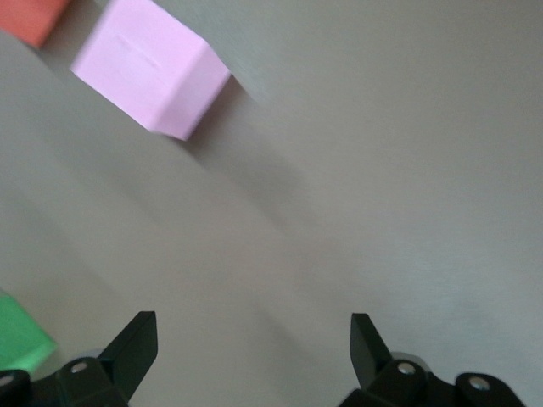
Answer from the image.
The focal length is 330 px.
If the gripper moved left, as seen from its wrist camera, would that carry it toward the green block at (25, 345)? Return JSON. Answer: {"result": "yes"}
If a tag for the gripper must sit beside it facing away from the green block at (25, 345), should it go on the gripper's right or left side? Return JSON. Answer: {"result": "right"}
